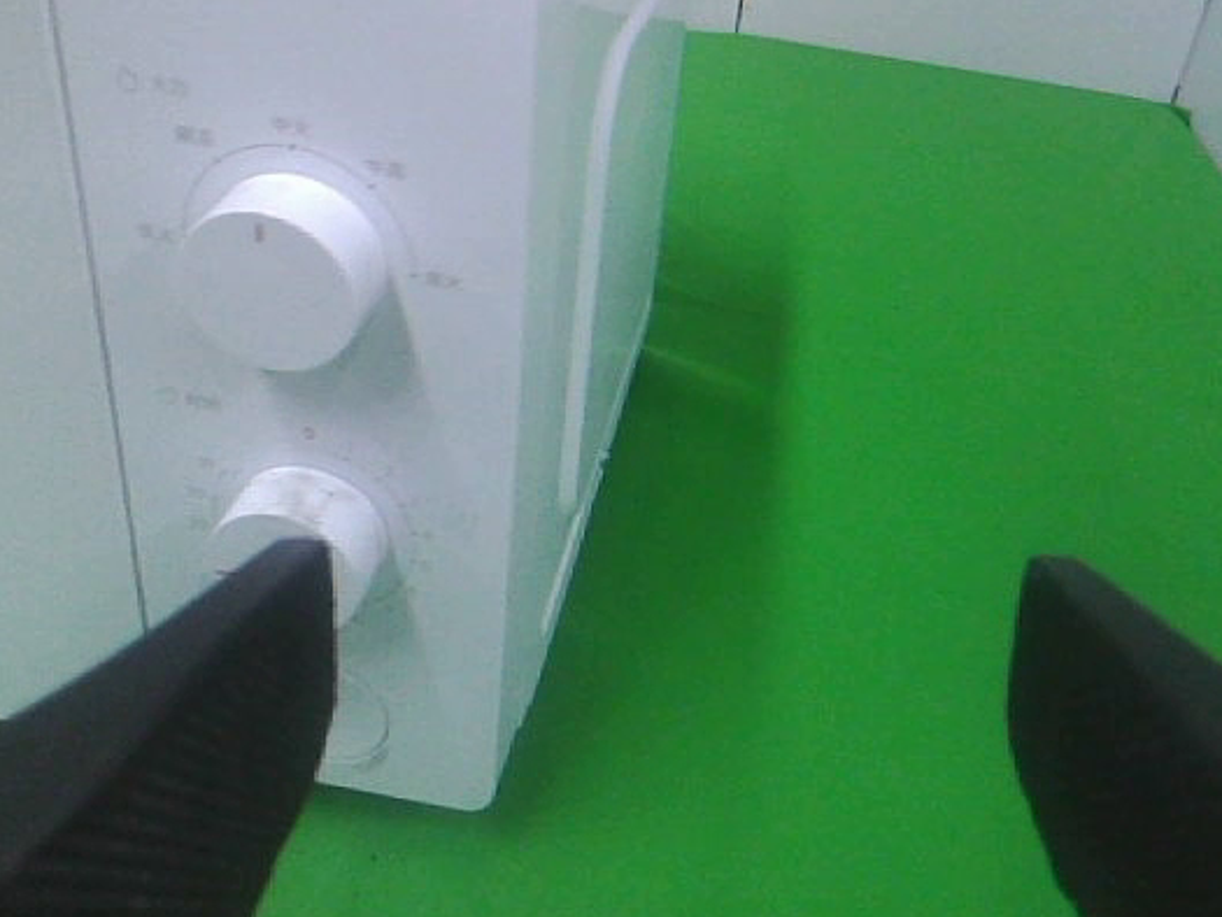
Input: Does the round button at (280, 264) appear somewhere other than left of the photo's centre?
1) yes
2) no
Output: 2
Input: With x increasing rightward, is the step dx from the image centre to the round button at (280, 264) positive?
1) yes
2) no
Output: 2
